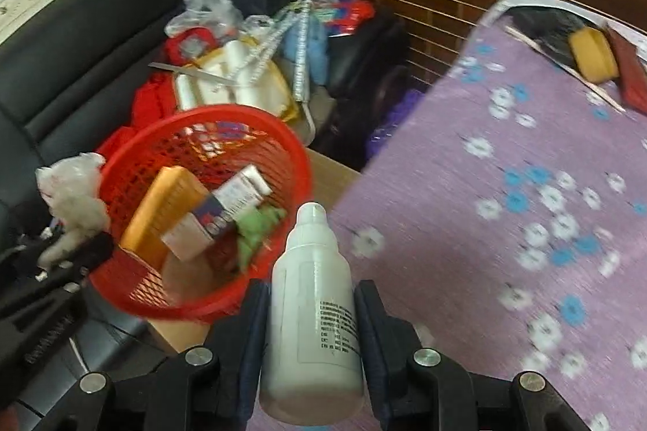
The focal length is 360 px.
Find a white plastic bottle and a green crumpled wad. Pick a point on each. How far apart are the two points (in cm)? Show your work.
White plastic bottle: pixel (312, 306), depth ≈ 9.7 cm
Green crumpled wad: pixel (257, 231), depth ≈ 32.8 cm
Gap across the image ≈ 4.9 cm
Depth gap = 32.8 - 9.7 = 23.1 cm
Total distance = √(gap across the image² + depth gap²) = √(4.9² + 23.1²) = 23.6 cm
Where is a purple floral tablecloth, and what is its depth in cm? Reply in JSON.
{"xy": [575, 237], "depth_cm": 22.3}
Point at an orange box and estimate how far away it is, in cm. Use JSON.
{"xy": [158, 214], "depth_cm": 32.0}
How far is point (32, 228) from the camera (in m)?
0.795
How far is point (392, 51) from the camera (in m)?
0.945
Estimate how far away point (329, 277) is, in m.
0.106
